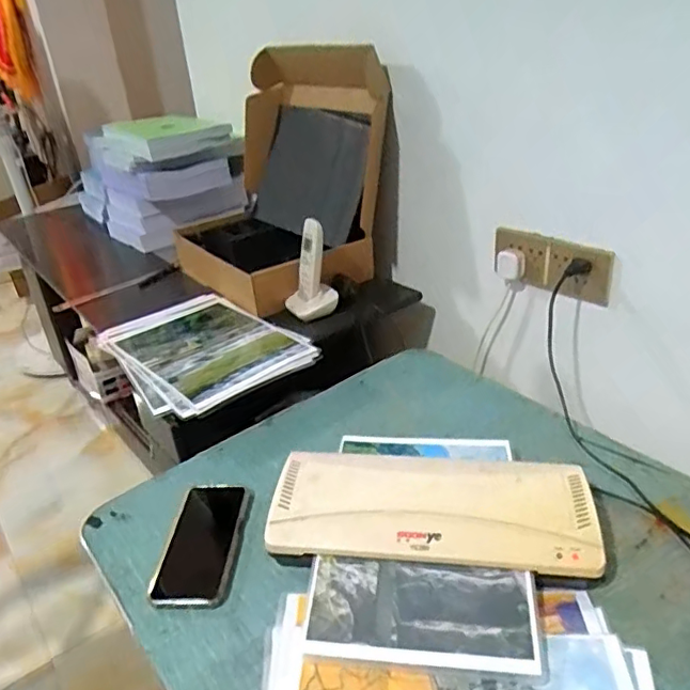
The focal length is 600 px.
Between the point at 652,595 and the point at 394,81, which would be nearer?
the point at 652,595

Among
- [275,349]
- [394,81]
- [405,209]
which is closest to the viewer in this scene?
[275,349]

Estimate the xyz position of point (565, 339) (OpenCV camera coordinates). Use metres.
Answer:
(0.348, -0.009, 0.948)

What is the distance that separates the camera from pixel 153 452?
1.380m

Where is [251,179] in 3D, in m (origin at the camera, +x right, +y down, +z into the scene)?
(-0.224, -0.396, 1.441)

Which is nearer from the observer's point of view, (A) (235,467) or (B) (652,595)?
(B) (652,595)

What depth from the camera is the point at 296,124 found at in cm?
131.2

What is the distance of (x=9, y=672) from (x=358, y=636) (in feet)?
2.763

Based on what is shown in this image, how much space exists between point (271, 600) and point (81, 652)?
67.8 cm

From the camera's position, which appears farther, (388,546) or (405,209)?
(405,209)

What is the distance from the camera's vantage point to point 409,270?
1.239 m

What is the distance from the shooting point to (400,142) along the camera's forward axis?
1.109 m

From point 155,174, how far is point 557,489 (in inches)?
45.47

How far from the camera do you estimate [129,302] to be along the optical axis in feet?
4.070

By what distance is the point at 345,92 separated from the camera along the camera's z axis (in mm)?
1272

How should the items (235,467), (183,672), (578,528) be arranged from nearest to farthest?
(183,672)
(578,528)
(235,467)

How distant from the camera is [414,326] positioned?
3.750ft

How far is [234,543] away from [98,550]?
16.6cm

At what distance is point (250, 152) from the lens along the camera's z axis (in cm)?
140.8

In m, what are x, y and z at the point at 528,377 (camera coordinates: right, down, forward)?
(0.320, 0.057, 1.051)

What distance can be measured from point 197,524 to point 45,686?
1.999ft

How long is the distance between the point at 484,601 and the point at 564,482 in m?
0.157

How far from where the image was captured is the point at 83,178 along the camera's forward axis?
73.36 inches
